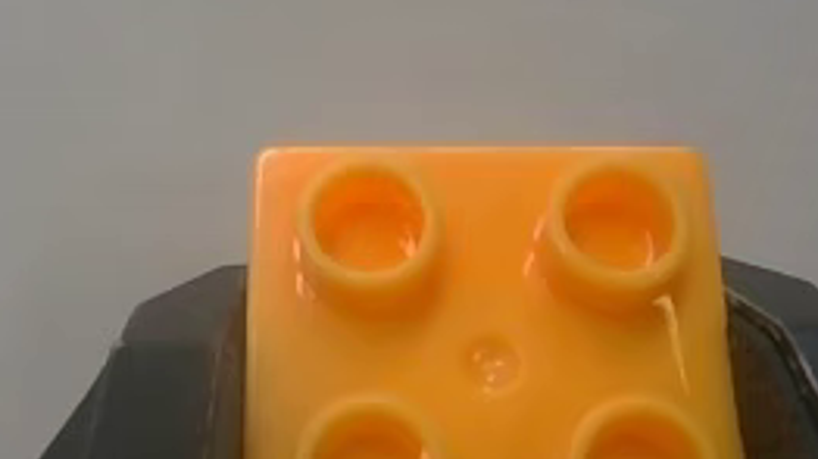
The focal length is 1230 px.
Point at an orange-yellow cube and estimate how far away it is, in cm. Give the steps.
Location: (491, 419)
Endpoints: (248, 385), (729, 385)
Apparent size = 729 - 248 = 481 px
True size ≈ 3.2 cm
Distance from the camera = focal length · true size / apparent size = 1230 · 3.2 / 481 = 8.2 cm
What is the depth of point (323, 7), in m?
0.126
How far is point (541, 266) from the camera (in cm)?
8.5
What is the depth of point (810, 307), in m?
0.083
